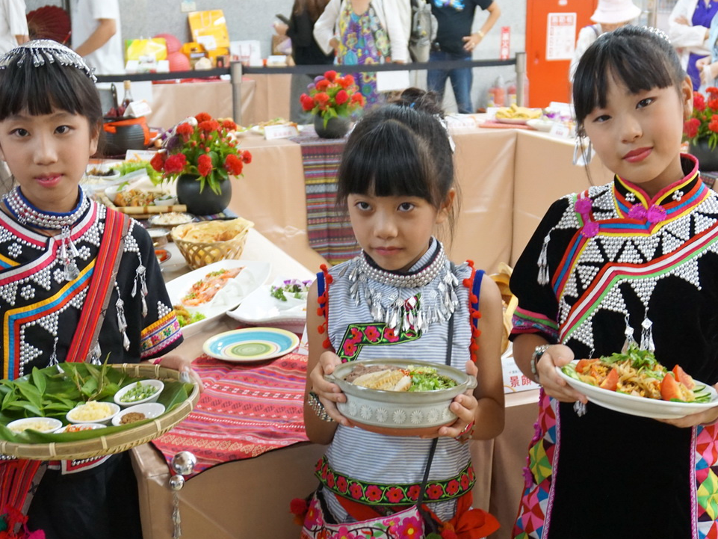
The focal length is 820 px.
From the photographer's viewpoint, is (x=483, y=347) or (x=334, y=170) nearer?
(x=483, y=347)

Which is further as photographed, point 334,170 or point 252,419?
point 334,170

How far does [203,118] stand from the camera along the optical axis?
119 inches

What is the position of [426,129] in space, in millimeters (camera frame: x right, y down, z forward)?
(107, -221, 1300)

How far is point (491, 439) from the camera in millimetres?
1530

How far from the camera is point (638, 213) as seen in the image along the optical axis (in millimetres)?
1243

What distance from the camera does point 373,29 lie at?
519 cm

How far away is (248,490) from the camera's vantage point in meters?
1.42

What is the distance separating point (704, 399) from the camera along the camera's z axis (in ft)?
3.54

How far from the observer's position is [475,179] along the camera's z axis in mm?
4697

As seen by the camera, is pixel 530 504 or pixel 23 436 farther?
pixel 530 504

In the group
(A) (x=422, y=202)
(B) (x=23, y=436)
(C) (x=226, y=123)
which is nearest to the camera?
(B) (x=23, y=436)

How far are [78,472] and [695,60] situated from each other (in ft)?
17.0

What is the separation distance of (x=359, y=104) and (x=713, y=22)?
2.28 metres

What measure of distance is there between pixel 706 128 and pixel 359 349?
8.05ft

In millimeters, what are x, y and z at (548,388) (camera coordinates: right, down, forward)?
(268, 168, 1161)

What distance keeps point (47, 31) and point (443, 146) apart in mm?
5958

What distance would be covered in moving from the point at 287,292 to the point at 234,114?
290cm

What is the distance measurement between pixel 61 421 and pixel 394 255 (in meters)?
0.54

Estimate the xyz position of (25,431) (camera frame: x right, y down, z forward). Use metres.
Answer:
(-0.43, 0.21, 1.04)

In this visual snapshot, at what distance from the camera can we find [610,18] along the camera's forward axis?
5.75 m

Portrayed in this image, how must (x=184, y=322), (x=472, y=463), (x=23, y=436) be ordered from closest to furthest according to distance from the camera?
(x=23, y=436), (x=472, y=463), (x=184, y=322)

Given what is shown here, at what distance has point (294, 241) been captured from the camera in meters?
4.45
